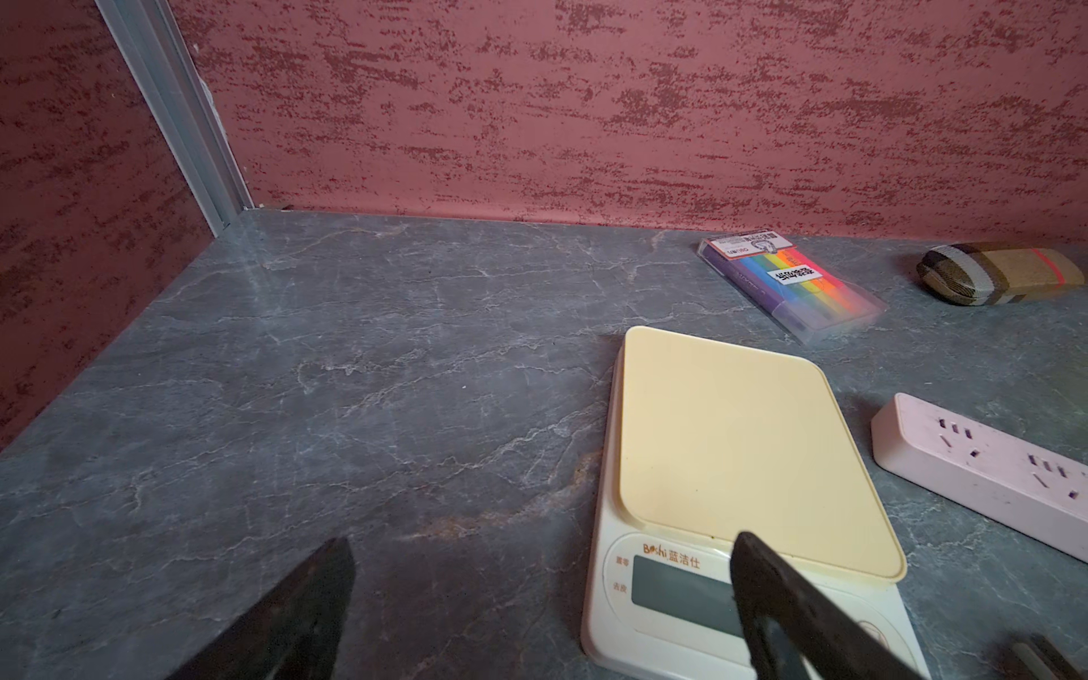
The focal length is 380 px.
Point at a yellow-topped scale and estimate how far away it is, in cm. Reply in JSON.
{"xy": [736, 434], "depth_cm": 20.3}
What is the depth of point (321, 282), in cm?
31.6
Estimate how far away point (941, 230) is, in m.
0.491
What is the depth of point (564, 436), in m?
0.232
